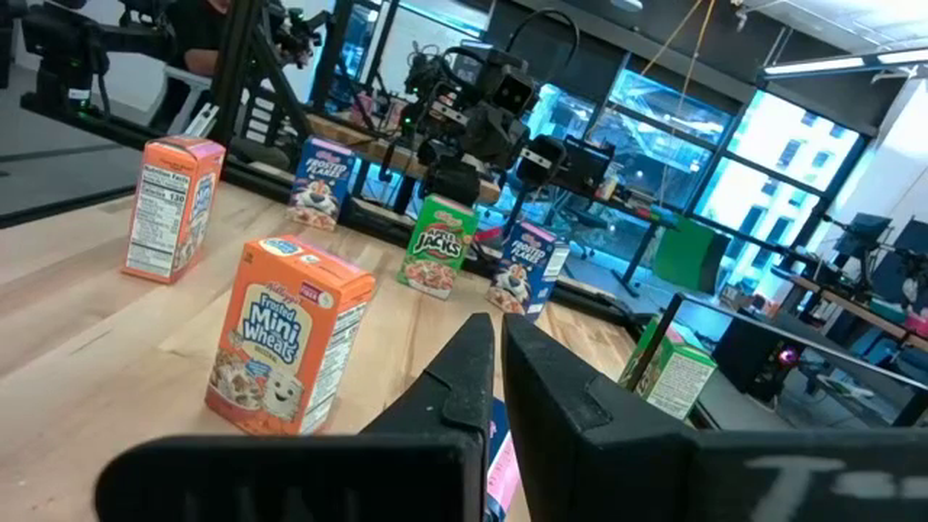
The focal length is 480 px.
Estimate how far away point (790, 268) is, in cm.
405.7
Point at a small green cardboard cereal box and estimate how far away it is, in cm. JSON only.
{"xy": [445, 225], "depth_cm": 59.9}
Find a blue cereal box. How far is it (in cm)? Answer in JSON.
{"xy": [326, 161], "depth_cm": 66.1}
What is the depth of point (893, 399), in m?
2.763
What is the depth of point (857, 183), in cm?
412.3
